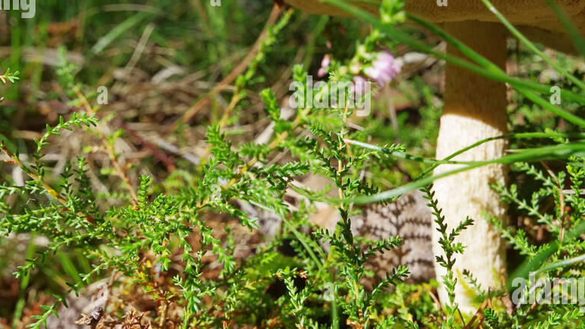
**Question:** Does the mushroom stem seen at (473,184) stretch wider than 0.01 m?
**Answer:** yes

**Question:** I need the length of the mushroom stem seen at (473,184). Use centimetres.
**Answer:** 9.9 cm

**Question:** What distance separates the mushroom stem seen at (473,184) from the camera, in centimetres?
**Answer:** 21.4 cm

